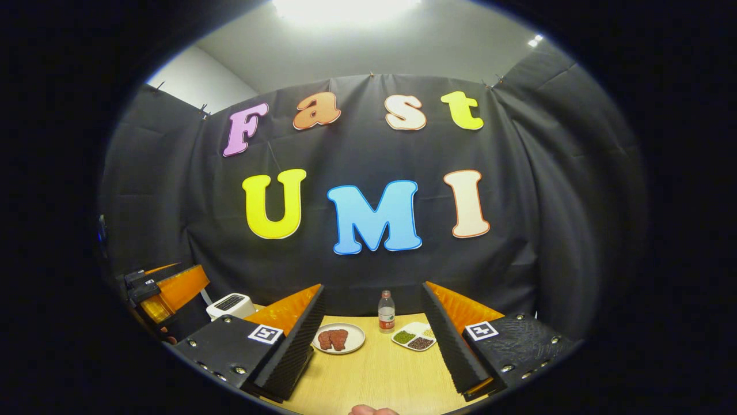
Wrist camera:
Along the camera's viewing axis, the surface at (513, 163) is twenty-four inches out.
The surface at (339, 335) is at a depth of twenty-one inches.
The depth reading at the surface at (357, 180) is twenty-eight inches.
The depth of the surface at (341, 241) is twenty-eight inches.
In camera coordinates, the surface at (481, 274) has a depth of twenty-five inches.
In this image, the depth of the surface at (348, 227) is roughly twenty-eight inches.
